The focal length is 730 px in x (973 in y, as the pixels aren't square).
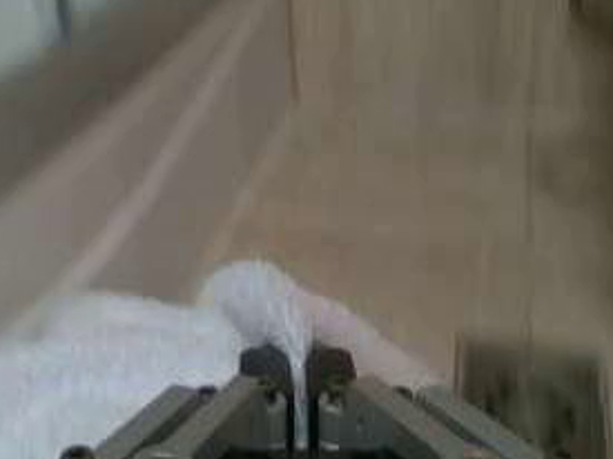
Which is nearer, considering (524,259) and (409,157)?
(524,259)

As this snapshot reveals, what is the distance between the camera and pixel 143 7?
1.975 feet

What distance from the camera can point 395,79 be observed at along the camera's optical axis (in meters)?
0.893

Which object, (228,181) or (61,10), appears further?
(228,181)

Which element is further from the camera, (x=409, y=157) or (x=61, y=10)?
(x=409, y=157)

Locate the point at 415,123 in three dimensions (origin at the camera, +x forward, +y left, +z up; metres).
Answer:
(0.877, -0.131, 0.097)

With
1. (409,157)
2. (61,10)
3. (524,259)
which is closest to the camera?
(61,10)

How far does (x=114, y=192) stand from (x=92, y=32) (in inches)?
3.83

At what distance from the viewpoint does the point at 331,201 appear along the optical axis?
76.7 cm

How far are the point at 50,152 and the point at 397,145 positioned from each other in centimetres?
44.8

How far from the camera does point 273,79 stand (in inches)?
33.61

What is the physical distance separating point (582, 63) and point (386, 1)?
0.228 metres

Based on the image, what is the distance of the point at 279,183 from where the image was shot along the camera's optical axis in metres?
0.791

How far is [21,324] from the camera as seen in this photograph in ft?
1.626

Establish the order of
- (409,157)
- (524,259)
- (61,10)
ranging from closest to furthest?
(61,10), (524,259), (409,157)

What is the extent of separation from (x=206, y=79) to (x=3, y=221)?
27.2cm

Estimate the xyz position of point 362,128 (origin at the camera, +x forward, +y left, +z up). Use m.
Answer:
(0.874, -0.066, 0.093)

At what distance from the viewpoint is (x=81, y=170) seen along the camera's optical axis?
1.751 ft

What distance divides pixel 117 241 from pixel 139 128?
0.247ft

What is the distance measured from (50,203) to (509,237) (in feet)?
1.421

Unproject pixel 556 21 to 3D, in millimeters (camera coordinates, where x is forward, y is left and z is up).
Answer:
(818, -280, 177)

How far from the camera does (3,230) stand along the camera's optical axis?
475 mm

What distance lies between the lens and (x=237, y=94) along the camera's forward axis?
0.767 metres
